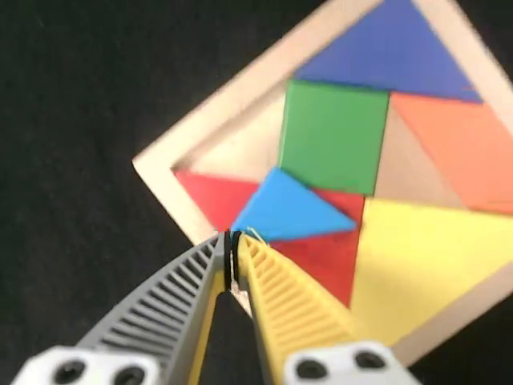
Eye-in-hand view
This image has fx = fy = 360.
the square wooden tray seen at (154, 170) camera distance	13.5 cm
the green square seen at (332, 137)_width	3.6 cm
